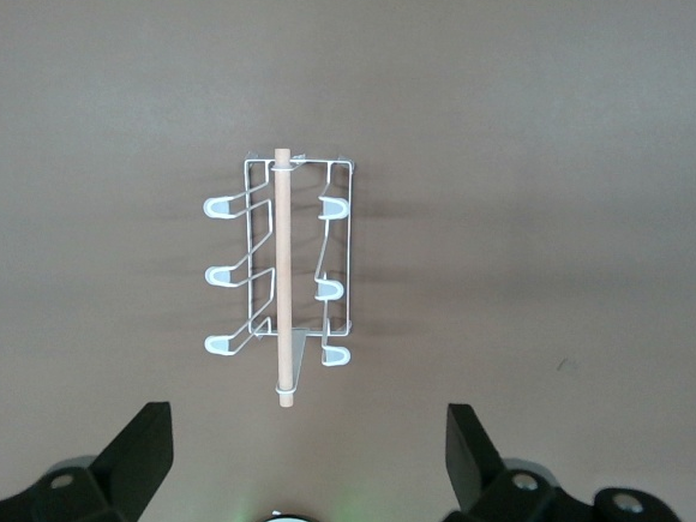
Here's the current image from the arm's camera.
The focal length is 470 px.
Which one's nearer, the holder at x=281, y=269 or the spot at pixel x=253, y=477?
The holder at x=281, y=269.
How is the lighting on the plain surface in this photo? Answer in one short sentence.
The lighting is soft and rather dim, with faint, blurry shadows on the surface.
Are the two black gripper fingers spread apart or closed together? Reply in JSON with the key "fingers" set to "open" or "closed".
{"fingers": "open"}
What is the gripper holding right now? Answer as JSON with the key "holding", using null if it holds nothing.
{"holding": null}
What's the distance to the spot at pixel x=687, y=105 from the camera position? Round it. Spell it out.
Fifty-six centimetres.
So how far away from us is the spot at pixel x=485, y=204 in this picture? Round it. Spell it out.
Fifty-nine centimetres.
Tell me the distance from the viewpoint to the spot at pixel x=400, y=310. Round it. Spell it out.
Sixty-two centimetres.
